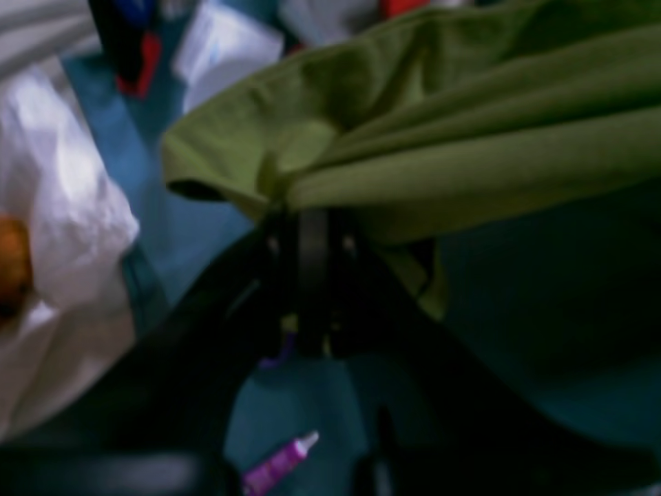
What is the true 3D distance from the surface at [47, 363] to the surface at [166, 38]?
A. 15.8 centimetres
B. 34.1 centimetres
B.
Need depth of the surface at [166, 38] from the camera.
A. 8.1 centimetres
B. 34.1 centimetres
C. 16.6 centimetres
B.
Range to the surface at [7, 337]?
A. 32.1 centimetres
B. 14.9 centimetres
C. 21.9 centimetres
A.
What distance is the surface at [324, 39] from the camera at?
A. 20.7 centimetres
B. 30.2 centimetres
B.
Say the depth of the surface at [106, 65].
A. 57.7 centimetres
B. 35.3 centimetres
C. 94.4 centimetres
B.
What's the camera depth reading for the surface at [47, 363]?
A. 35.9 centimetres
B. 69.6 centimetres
A.
